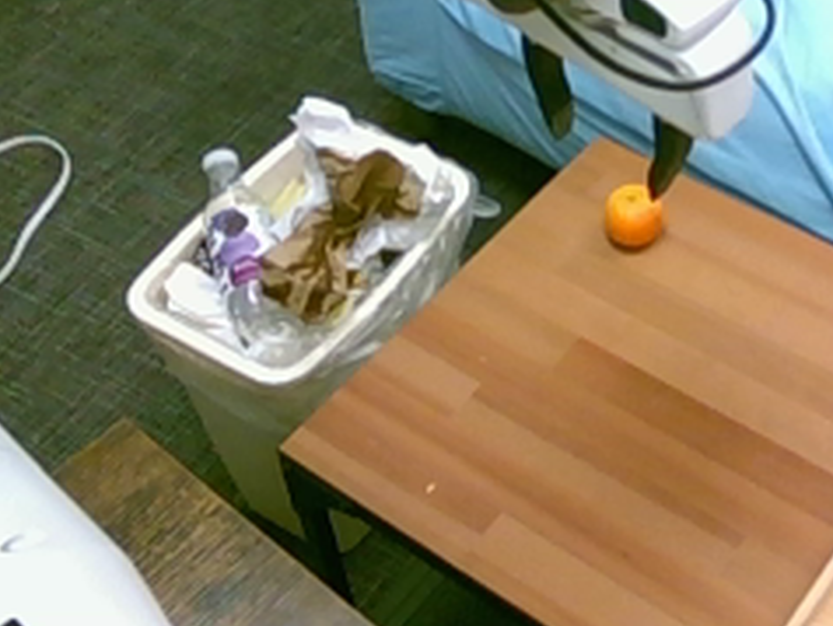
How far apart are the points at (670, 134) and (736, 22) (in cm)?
10.8
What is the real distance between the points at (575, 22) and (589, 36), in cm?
1.2
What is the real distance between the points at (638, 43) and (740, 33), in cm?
6.4
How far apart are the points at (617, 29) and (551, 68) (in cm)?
10.3
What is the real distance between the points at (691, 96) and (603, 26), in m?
0.070
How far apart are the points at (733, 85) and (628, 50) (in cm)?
7.0
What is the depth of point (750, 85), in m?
0.838
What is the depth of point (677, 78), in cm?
83.3
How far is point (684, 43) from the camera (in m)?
0.792
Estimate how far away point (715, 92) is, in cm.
81.2
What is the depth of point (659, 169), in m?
0.927
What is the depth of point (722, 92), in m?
0.816
